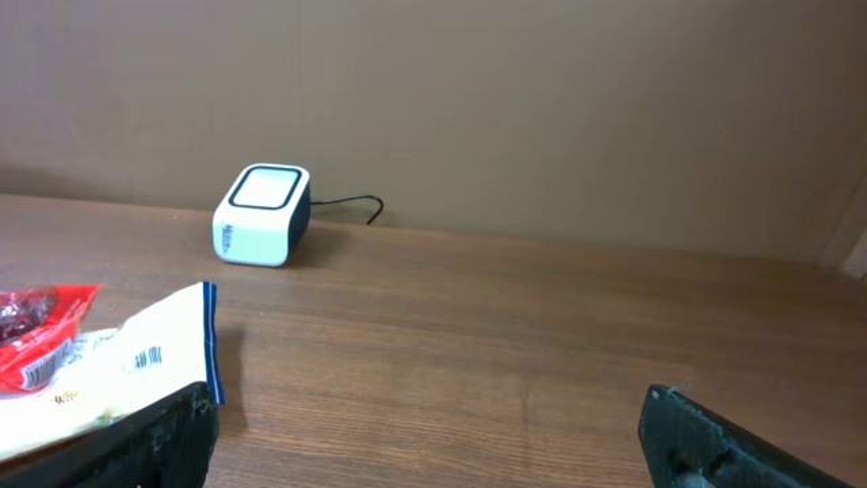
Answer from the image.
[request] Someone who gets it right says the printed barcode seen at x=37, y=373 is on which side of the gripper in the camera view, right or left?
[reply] left
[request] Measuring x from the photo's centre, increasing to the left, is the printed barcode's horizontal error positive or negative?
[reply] positive
